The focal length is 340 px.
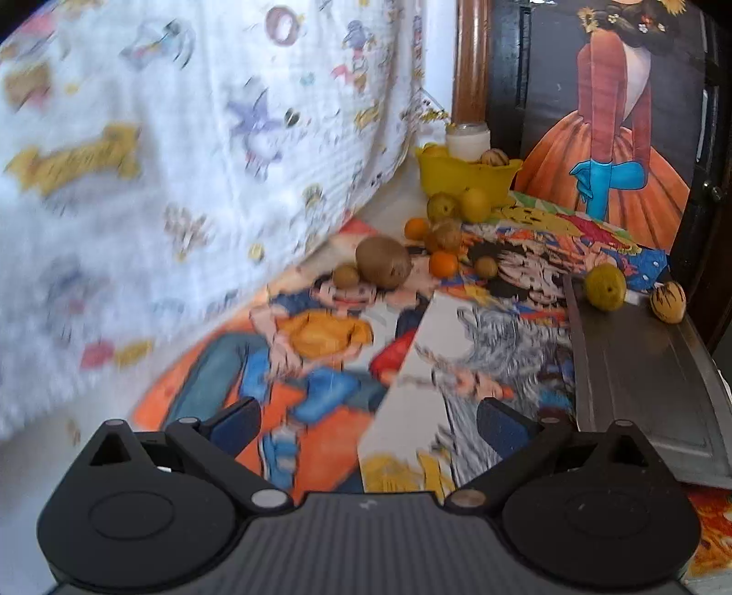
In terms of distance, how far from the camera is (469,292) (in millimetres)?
344

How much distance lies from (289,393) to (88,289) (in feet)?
0.466

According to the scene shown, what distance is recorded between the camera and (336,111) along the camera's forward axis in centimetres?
26.6

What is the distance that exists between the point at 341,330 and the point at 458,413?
0.122 meters

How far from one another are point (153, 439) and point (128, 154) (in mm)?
133

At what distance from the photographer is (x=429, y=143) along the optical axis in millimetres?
629

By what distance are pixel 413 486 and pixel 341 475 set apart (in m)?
0.040

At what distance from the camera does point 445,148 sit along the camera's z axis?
0.555m

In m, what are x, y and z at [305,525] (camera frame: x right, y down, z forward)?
(-0.011, 0.038, 0.052)

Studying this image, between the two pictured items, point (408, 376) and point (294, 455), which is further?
point (408, 376)

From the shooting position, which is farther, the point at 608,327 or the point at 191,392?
the point at 608,327

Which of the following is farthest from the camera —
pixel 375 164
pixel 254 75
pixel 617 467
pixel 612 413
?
pixel 375 164

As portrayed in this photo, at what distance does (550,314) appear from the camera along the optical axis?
0.318 meters

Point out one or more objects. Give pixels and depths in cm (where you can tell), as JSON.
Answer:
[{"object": "yellow basket", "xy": [467, 176], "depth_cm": 50.9}, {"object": "striped brown fruit", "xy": [669, 302]}, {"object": "white jar", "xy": [468, 140], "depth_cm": 50.3}, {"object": "green-yellow fruit", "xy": [605, 287], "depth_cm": 30.1}, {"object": "grey tray", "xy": [641, 380], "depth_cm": 23.5}, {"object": "patterned white sheet", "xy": [183, 137], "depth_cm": 14.6}]

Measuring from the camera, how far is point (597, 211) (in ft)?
2.631

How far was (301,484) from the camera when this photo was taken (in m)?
0.165

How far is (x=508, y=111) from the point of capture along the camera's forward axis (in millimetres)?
749

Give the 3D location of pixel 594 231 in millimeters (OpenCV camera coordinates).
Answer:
(456, -172, 559)
